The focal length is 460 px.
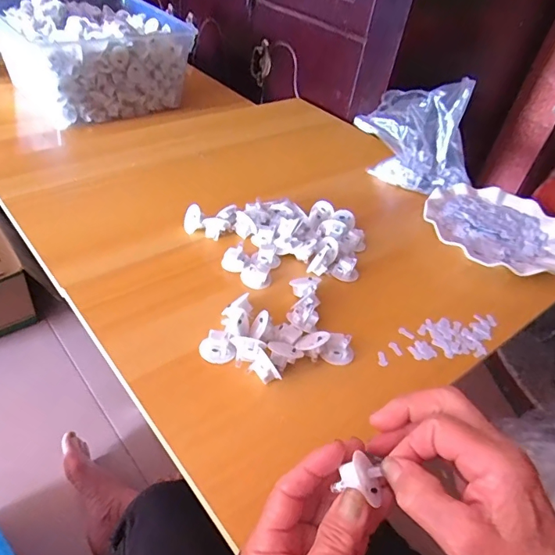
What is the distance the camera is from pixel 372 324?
1.548 feet

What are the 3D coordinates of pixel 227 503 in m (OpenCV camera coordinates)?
(-0.036, 0.161, 0.316)

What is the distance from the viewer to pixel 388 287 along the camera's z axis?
1.729 ft

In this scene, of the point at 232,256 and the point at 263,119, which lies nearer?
the point at 232,256

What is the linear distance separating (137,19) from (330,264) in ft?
2.513

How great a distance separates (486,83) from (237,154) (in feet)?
2.476

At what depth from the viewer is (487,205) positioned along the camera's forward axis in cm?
65.5

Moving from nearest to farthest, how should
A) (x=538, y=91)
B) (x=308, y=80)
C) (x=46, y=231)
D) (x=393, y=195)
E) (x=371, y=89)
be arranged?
(x=46, y=231) < (x=393, y=195) < (x=371, y=89) < (x=308, y=80) < (x=538, y=91)

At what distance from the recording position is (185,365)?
0.398m

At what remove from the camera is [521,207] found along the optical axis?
65.9cm

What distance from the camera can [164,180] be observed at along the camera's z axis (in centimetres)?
64.7

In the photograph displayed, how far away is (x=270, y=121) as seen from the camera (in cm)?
82.4

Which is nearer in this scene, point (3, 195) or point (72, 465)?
point (3, 195)

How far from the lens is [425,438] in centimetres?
27.9

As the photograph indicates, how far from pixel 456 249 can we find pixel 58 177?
1.725ft

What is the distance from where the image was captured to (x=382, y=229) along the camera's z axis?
602mm

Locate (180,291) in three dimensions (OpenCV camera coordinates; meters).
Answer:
(-0.103, 0.016, 0.479)

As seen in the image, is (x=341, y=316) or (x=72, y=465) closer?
(x=341, y=316)

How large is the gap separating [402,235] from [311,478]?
382 millimetres

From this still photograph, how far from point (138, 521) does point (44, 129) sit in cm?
72.1

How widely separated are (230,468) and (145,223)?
13.42 inches

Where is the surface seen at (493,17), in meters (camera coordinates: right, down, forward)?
(0.471, -0.568, 1.074)

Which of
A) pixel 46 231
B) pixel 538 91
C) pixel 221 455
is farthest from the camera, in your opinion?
pixel 538 91
